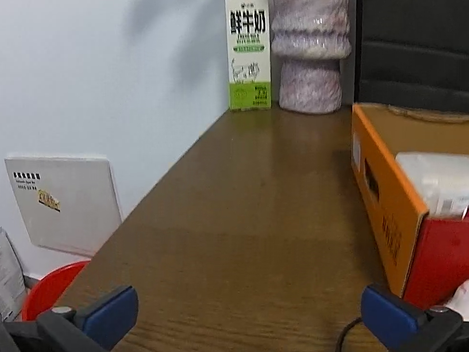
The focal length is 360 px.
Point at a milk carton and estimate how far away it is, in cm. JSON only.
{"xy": [247, 45], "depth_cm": 57.0}
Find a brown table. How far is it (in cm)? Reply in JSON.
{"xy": [243, 214], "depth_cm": 31.6}
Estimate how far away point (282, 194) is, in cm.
34.6
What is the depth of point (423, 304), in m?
0.191
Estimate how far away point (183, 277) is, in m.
0.244
